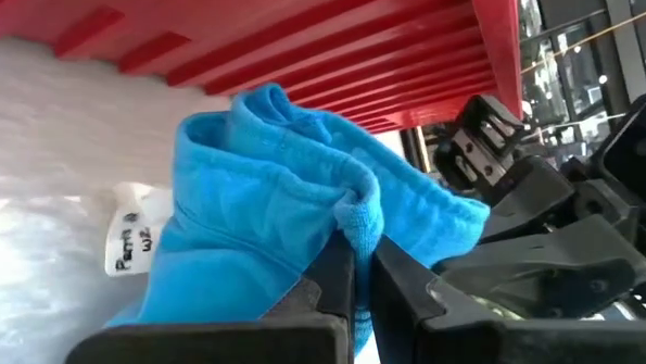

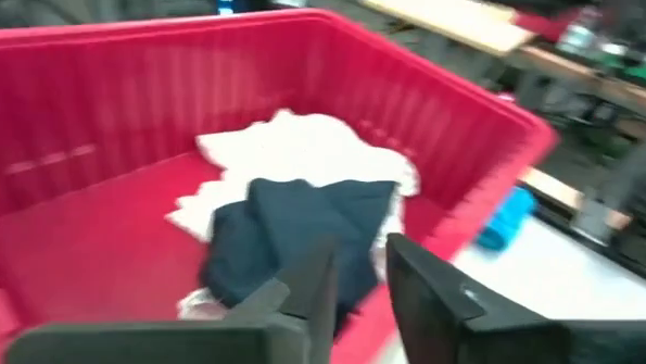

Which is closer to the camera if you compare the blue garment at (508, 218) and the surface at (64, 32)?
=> That would be the surface at (64, 32).
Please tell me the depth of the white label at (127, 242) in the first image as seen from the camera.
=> It's about 20.5 cm away.
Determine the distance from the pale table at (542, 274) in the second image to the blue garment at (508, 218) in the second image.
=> I get 10.4 cm.
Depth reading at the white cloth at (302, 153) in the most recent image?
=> 57.5 cm.
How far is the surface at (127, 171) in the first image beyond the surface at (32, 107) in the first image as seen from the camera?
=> 3.8 cm farther.
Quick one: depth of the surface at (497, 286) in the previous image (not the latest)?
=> 14.5 cm, roughly.
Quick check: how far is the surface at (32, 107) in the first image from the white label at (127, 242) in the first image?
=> Best guess: 8.5 cm.
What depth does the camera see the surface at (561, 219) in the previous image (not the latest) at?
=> It's 16.4 cm away.
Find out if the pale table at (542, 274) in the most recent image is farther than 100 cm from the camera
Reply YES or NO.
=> NO
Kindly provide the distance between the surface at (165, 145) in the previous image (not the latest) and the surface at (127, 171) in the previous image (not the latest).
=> Roughly 3.6 cm.
